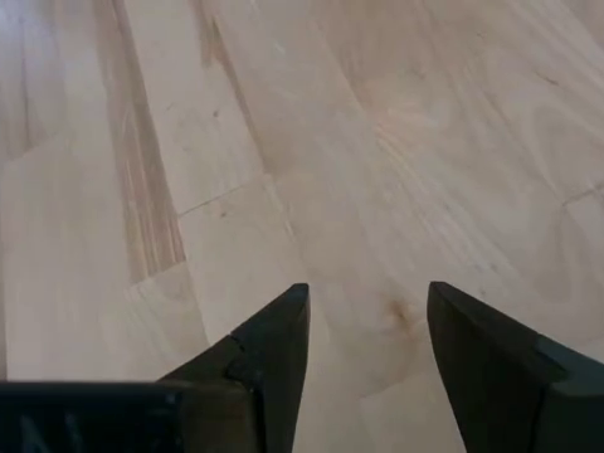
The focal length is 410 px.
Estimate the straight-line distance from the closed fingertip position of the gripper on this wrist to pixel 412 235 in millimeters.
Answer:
48

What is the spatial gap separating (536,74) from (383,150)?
66 millimetres

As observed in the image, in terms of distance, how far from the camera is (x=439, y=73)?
165 millimetres

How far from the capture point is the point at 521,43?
158 mm

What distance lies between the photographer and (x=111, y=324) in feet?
0.571

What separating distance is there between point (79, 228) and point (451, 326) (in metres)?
0.175

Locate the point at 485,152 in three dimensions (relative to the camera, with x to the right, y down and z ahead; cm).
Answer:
(6.9, -2.8, 14.9)

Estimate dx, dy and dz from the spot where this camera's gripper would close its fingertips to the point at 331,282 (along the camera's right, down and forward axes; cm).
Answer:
(-0.6, 0.2, 4.3)

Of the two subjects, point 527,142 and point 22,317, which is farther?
point 22,317

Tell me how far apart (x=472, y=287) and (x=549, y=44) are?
0.337 ft

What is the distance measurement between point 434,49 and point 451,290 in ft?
0.385

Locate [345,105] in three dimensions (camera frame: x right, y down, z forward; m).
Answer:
(0.019, -0.052, 0.174)

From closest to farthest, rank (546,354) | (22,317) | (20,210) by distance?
(546,354) < (22,317) < (20,210)

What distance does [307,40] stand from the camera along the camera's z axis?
19.1cm

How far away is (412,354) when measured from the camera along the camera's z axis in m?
0.135

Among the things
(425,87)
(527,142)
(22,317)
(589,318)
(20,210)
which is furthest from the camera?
(20,210)

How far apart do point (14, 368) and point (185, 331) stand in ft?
0.271

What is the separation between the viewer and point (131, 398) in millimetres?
36

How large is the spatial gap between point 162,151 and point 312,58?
82 mm

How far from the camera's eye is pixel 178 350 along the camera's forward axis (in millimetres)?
161

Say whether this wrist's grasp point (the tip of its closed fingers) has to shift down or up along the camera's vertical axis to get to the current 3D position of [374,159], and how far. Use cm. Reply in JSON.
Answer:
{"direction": "up", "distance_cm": 4.6}

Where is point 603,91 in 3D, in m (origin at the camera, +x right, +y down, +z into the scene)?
(0.111, -0.050, 0.142)

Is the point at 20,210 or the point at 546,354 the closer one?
the point at 546,354

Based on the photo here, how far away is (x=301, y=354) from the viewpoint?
0.089 m

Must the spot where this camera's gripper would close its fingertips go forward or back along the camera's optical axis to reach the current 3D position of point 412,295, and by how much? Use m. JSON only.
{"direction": "forward", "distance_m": 0.032}

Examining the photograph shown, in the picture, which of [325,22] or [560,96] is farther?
[325,22]

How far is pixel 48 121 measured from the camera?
0.227 m
